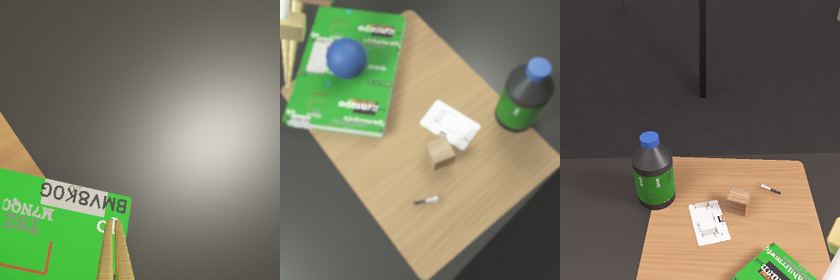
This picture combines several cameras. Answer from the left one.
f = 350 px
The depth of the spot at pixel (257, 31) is 28.9 centimetres.
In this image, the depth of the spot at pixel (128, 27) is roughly 24.0 centimetres.
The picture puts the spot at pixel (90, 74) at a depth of 21.5 centimetres.
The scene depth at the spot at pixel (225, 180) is 22.0 centimetres.
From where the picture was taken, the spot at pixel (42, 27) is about 21.7 centimetres away.
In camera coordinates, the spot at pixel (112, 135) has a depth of 20.5 centimetres.
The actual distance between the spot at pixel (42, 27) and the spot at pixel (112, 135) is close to 8.7 centimetres.
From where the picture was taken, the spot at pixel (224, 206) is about 21.3 centimetres away.
